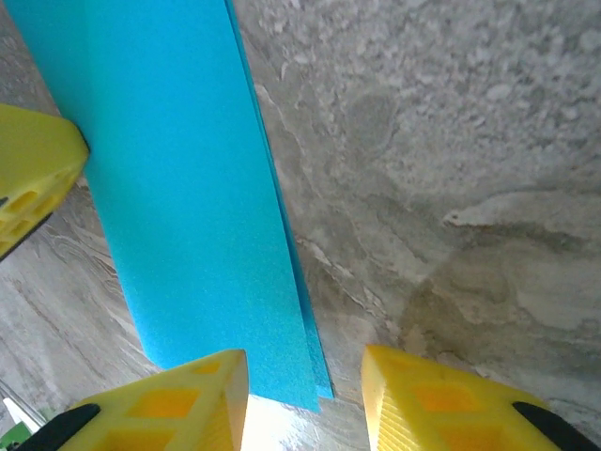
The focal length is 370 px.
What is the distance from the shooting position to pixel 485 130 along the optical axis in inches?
2.44

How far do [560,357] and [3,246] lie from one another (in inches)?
7.13

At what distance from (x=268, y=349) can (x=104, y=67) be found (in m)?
0.104

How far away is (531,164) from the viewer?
0.060m

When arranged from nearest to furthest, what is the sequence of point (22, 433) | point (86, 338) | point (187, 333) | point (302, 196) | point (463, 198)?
1. point (463, 198)
2. point (302, 196)
3. point (187, 333)
4. point (86, 338)
5. point (22, 433)

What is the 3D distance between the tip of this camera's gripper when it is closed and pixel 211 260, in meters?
0.047

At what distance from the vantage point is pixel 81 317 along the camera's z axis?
8.65 inches

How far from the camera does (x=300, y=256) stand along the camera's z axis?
9.8cm

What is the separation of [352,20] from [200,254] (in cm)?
8.4

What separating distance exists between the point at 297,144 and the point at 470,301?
51 millimetres

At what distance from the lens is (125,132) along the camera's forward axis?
0.398 feet

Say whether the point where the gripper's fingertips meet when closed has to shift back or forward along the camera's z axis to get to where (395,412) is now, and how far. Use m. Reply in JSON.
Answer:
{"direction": "back", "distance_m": 0.030}

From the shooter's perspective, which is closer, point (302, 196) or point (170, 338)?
point (302, 196)

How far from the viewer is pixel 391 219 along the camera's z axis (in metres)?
0.078

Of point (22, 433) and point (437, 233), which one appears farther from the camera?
point (22, 433)

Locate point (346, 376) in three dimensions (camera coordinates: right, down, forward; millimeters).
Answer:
(13, 43, 105)

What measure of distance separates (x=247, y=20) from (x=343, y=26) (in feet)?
0.079

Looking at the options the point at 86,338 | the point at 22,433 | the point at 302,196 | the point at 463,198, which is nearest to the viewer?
the point at 463,198

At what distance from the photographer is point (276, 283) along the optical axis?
0.107 metres

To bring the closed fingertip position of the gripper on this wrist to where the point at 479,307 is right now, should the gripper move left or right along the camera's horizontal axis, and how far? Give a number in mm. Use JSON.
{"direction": "right", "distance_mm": 35}

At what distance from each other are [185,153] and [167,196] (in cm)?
2.0

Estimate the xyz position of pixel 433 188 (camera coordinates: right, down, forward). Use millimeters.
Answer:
(25, -7, 71)

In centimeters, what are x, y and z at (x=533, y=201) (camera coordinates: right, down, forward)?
(4.0, -0.4, 6.2)

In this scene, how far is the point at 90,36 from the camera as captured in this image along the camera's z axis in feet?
0.372

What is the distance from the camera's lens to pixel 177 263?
0.433 feet

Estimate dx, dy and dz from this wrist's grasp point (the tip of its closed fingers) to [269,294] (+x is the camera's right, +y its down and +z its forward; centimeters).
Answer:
(-1.1, -1.5, 1.7)
